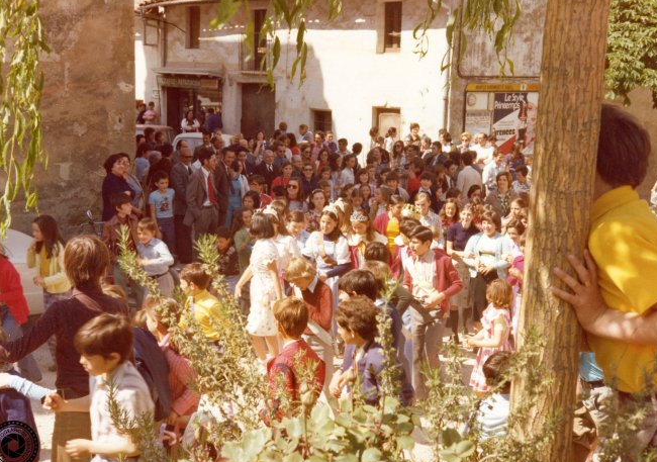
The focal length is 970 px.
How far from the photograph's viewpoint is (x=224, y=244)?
1039 centimetres

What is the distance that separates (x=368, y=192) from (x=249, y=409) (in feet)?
34.5

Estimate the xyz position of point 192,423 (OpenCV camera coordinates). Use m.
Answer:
(-0.60, 0.84, 4.26)

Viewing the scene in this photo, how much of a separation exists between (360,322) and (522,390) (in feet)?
8.22

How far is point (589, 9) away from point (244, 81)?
26481 millimetres

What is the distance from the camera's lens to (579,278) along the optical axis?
3.02m

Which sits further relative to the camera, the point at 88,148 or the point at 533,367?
the point at 88,148

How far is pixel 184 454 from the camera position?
12.0ft

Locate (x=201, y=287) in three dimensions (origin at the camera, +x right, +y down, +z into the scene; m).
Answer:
(-0.94, 0.42, 7.18)

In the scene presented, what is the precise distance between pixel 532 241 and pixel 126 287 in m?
8.64

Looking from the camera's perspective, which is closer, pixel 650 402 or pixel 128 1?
pixel 650 402

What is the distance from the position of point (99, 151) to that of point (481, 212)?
6087mm

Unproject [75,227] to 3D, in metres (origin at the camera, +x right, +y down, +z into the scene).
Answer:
(-3.63, -0.04, 13.92)

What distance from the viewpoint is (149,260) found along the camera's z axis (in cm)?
948

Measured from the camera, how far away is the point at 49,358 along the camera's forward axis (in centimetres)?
953

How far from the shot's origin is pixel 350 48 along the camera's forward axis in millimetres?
25890

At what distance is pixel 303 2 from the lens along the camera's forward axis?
4.19 metres

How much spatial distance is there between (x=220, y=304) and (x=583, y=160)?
4.57 feet

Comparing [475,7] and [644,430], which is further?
[475,7]

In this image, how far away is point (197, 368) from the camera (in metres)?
3.39

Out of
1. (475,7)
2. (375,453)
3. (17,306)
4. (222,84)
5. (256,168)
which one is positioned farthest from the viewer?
(222,84)

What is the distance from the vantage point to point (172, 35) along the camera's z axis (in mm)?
31277

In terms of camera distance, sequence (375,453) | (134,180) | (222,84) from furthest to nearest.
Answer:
(222,84), (134,180), (375,453)
